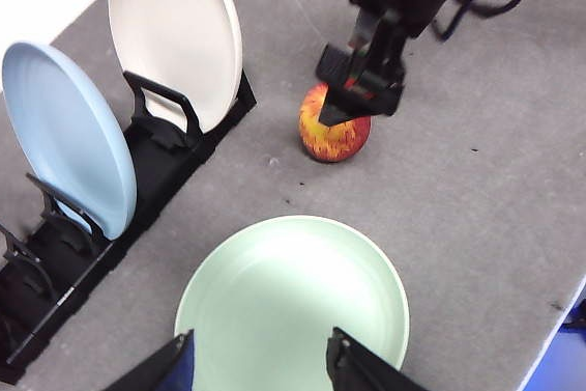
left-right and up-down from the gripper's centerline to the light blue plate @ (66, 129): left: 20.0 centimetres, up: 1.8 centimetres
the apple left/right from fingers: right: 6.4 centimetres
fingertip-to-green plate @ (265, 301) distance: 30.1 centimetres
